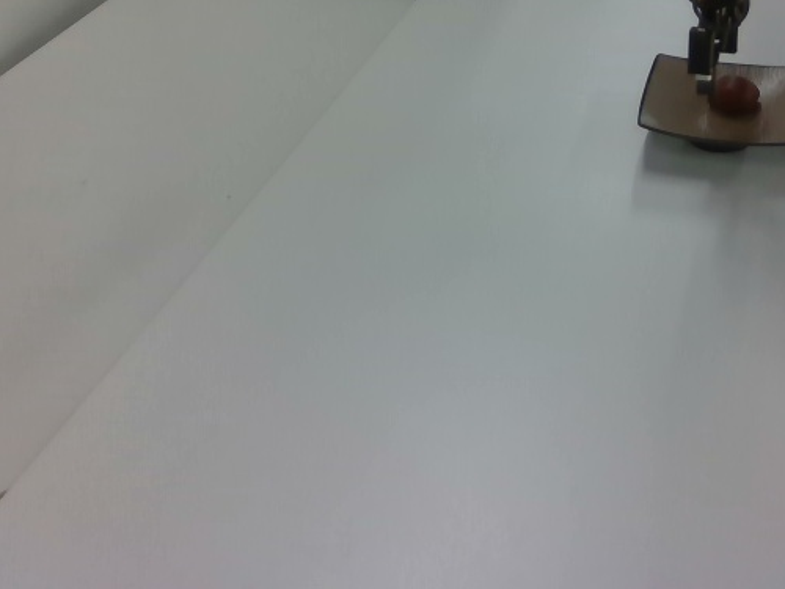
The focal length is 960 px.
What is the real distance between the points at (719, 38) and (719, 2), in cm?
5.2
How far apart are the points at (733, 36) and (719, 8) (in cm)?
12.1
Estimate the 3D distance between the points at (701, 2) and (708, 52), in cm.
6.0
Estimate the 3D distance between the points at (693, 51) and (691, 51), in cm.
0.2
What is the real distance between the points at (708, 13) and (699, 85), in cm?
9.5
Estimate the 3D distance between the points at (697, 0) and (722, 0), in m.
0.029
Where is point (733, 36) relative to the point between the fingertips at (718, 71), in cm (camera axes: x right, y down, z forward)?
2.2, -4.5, 0.5
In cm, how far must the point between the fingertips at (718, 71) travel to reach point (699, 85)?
6.0
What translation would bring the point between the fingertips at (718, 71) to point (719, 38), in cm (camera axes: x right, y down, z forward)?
-2.2, -2.9, -7.2
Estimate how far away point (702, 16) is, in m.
1.149
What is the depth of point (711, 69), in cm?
115.6
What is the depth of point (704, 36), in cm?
113.1
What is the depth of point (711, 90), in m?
1.198
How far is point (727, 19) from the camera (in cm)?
115.7
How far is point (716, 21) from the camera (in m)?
1.143
